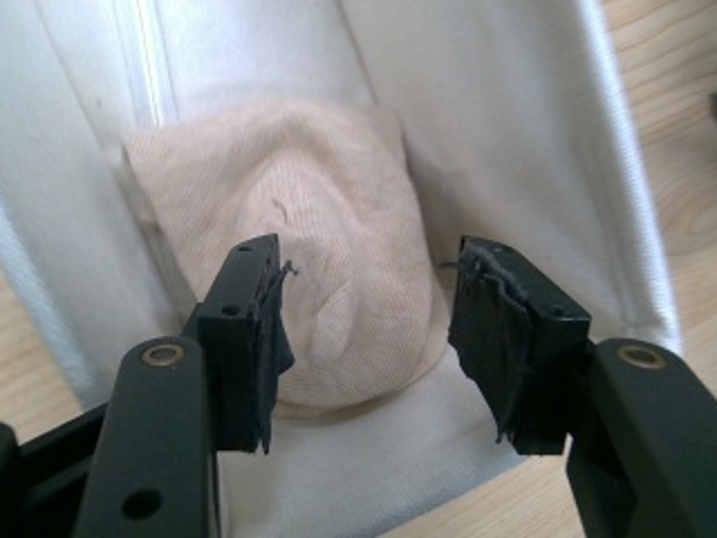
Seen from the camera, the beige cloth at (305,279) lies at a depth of twelve centimetres.
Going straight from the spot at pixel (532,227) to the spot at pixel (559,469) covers fifteen centimetres.
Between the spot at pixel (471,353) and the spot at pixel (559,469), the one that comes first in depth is the spot at pixel (471,353).
